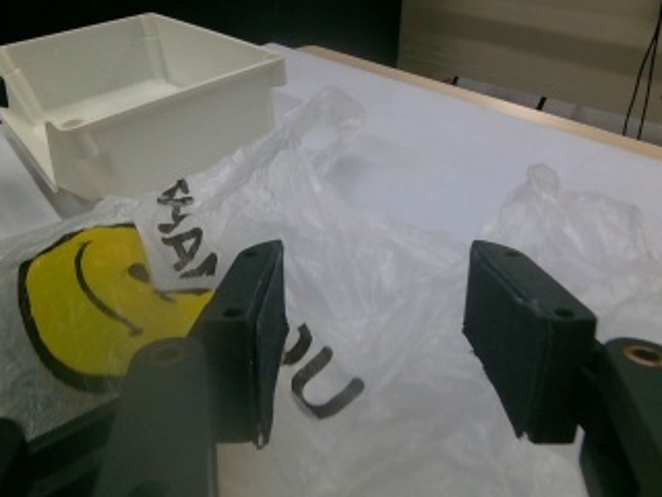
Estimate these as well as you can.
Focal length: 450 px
The camera is separated from the surface at (x=520, y=311) by 7.6 centimetres.
The estimated depth of the surface at (x=478, y=63) from the camera is 151.3 centimetres.
Comparing how far the surface at (x=79, y=59) and the surface at (x=493, y=290) are from the camera, the farther is the surface at (x=79, y=59).
The depth of the surface at (x=545, y=373) is 7.0 centimetres.
The surface at (x=545, y=373) and the surface at (x=79, y=59) sit about 62.2 centimetres from each other.
Between the surface at (x=460, y=351) and the surface at (x=52, y=212), the nearer to the camera turns out to be the surface at (x=460, y=351).
